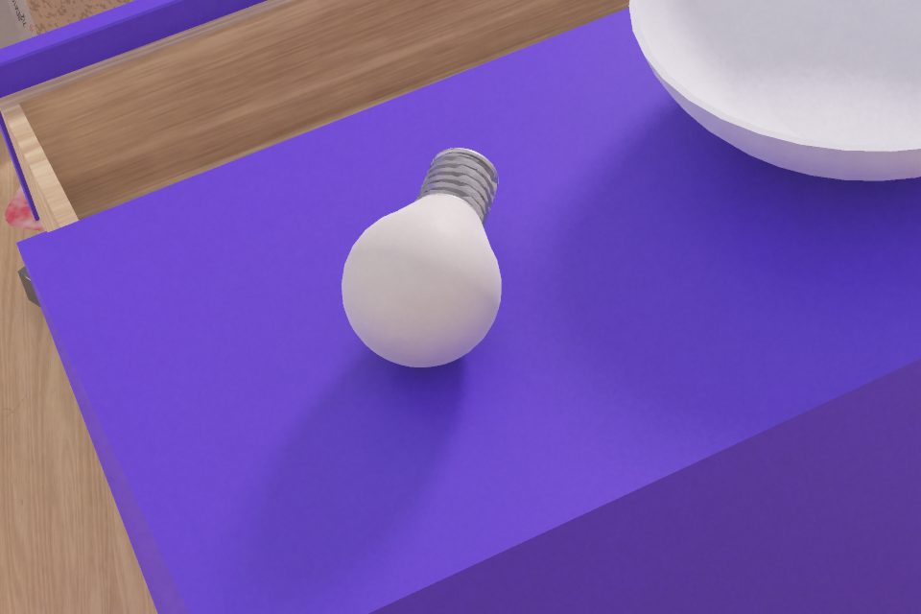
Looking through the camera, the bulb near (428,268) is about 58.2 cm away.
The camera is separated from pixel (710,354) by 61.1 cm.
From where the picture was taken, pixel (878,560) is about 67.5 cm away.
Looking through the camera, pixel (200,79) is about 83.1 cm away.
